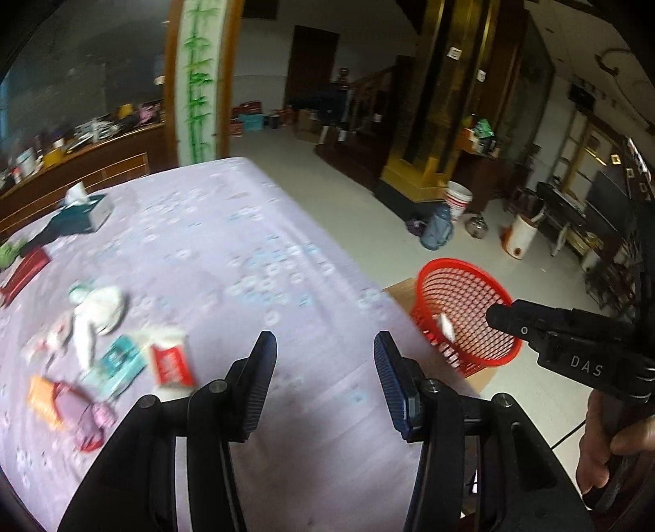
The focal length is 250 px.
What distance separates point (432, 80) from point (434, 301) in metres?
1.874

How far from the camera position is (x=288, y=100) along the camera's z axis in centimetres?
391.8

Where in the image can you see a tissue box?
(87, 209)

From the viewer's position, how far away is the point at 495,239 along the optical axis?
87.64 inches

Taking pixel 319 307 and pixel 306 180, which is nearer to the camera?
pixel 319 307

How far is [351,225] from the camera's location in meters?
1.897

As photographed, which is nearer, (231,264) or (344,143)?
(231,264)

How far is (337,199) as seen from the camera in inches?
85.19

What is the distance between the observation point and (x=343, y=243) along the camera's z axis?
171.1cm

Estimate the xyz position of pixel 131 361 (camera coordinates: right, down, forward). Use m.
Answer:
(-0.211, 0.097, 0.199)

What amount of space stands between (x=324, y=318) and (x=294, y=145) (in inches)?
136.24

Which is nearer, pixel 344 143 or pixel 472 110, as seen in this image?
pixel 472 110

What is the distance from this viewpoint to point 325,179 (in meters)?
2.454

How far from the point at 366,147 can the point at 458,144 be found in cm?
122.3

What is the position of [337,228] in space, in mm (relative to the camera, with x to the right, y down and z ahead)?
(87, -326, 1841)

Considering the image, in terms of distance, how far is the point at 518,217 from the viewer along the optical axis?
1.923 meters

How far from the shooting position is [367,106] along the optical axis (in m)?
2.791

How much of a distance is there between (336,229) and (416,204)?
748mm
